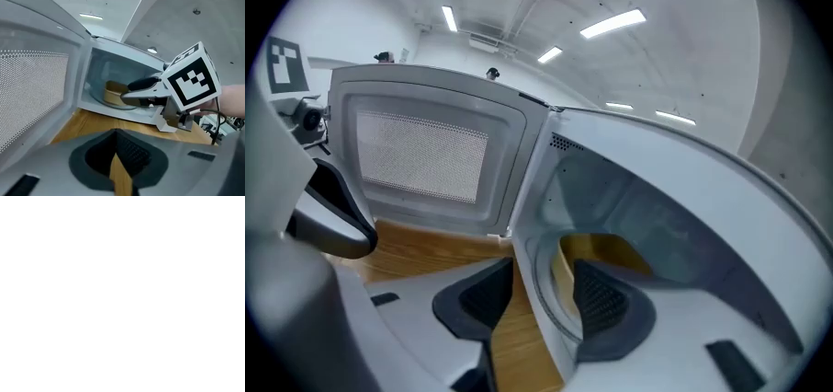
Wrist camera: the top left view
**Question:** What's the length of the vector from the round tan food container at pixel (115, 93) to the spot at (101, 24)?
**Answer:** 510.5 cm

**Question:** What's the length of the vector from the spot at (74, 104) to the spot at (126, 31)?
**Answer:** 311.1 cm

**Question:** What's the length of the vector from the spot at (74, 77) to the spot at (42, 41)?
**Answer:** 12.3 cm

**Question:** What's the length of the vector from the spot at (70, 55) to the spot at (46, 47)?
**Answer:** 6.6 cm

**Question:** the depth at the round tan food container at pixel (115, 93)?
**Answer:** 28.1 cm

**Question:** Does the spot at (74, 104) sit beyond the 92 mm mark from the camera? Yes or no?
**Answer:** yes

